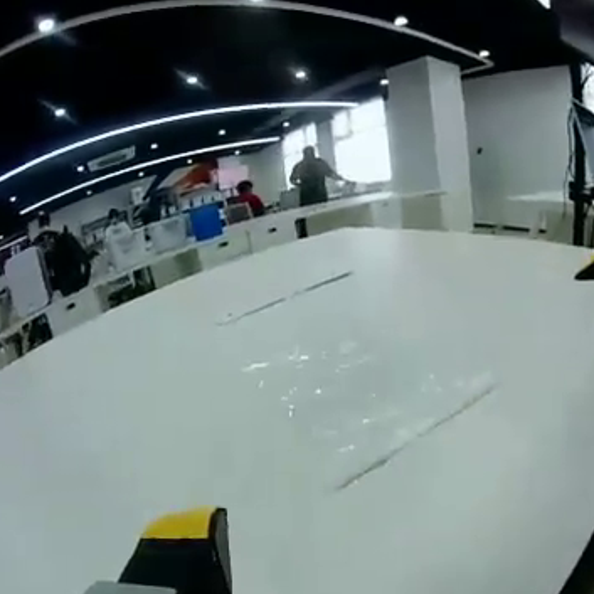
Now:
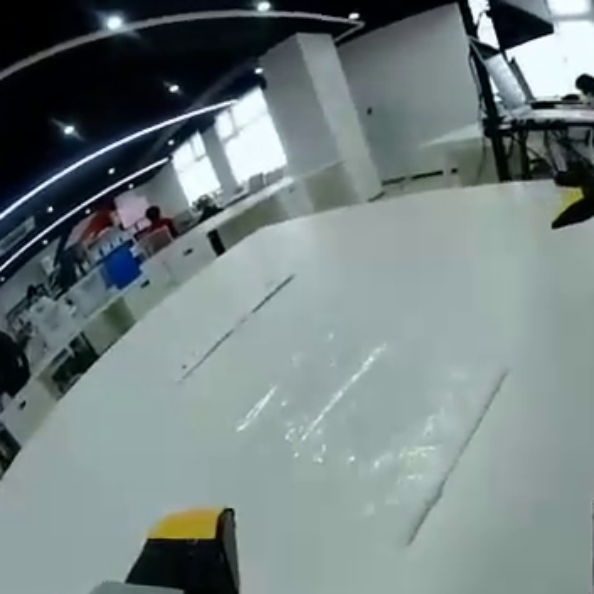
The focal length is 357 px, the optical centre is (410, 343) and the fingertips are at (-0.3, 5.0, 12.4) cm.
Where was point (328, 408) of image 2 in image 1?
[331, 376]
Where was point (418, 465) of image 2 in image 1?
[379, 434]
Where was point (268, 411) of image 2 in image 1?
[281, 366]
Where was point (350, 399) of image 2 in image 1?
[352, 374]
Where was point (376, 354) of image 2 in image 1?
[390, 346]
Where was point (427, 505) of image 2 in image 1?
[372, 465]
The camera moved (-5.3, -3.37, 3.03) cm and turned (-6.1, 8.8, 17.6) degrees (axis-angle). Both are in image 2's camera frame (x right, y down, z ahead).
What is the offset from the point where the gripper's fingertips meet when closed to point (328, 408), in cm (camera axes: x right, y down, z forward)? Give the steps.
Match in image 1: (331, 376)
Lens distortion: small
Without the rotation = (331, 376) rotated by (6.1, -8.8, -17.6) degrees = (281, 371)
Parallax in x = 281 − 328 = -47 px
Pixels from centre = 281 − 410 = -129 px
Depth = (focal length × move right − pixels from centre × move ahead) / parallax = (357 × (-5.3) − (-129) × 3.03) / (-47) = (-1892.1 − (-390.87)) / (-47) = -1501.23 / (-47) = 31.9 cm
Right of the camera ≈ -7.5 cm
Down from the camera ≈ 5.9 cm
From the fingertips = (right, down, depth) − fingertips = (-7.5, 5.9, 31.9) − (-0.3, 5.0, 12.4) = (-7.2, 0.9, 19.5) cm
Between the fingers? no
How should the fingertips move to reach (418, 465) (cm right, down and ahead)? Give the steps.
Match in image 1: (379, 434)
Lens distortion: small
Without the rotation = (379, 434) rotated by (6.1, -8.8, -17.6) degrees = (348, 410)
Parallax in x = 348 − 418 = -70 px
Pixels from centre = 348 − 410 = -62 px
Depth = (focal length × move right − pixels from centre × move ahead) / parallax = (357 × (-5.3) − (-62) × 3.03) / (-70) = (-1892.1 − (-187.86)) / (-70) = -1704.24 / (-70) = 24.3 cm
Right of the camera ≈ 0.6 cm
Down from the camera ≈ 8.6 cm
From the fingertips = (right, down, depth) − fingertips = (0.6, 8.6, 24.3) − (-0.3, 5.0, 12.4) = (0.9, 3.6, 11.9) cm
Between the fingers? no
